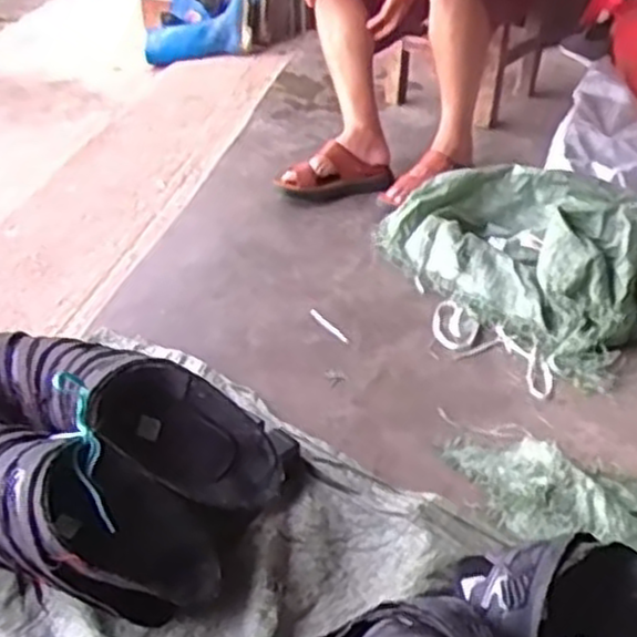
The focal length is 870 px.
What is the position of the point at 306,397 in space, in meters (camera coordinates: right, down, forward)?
(-0.019, 0.123, 1.354)

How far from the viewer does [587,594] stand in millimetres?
975

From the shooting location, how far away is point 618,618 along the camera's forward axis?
979mm

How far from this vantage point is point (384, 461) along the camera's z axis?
1.25 meters

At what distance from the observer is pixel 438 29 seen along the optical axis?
5.824ft

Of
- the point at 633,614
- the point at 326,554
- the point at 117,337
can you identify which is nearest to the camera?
the point at 633,614

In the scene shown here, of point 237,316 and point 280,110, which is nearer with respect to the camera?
point 237,316

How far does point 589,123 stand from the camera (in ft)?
6.47

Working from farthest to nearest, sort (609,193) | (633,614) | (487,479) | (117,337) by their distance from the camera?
(609,193) → (117,337) → (487,479) → (633,614)

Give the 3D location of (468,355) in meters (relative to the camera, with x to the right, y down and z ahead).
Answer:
(0.254, 0.062, 1.483)

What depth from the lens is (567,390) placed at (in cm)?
139.6

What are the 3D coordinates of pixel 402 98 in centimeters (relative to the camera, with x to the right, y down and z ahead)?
(23.3, -61.2, 242.3)

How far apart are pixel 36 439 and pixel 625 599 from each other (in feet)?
2.24

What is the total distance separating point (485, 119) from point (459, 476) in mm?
1277

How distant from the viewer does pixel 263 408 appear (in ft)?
4.26

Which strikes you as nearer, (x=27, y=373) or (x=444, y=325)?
(x=27, y=373)

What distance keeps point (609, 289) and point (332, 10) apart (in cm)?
96.7

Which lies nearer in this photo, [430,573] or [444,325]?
[430,573]

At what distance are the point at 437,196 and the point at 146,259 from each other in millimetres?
592

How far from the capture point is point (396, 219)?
173.6 cm

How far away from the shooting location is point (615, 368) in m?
1.41

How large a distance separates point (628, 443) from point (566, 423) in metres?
0.09

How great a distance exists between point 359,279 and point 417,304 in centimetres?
13.0
